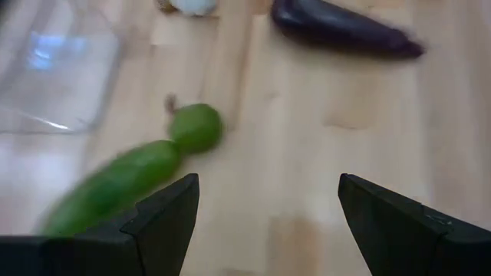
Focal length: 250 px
1. Should a centred tool travel away from or towards the left side of the frame to grab the cucumber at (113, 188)?
towards
2. Suppose the image is mirrored across its vertical midline. Is the cucumber then right or left of centre?
right
3. Tearing strips off a print of this image starting at its top, which of the green round fruit at (196, 125) or the cucumber is torn away first?
the green round fruit
4. Would at least one of these be false in the camera view: 'the green round fruit at (196, 125) is left of the gripper', 'the gripper is right of the green round fruit at (196, 125)'?
no
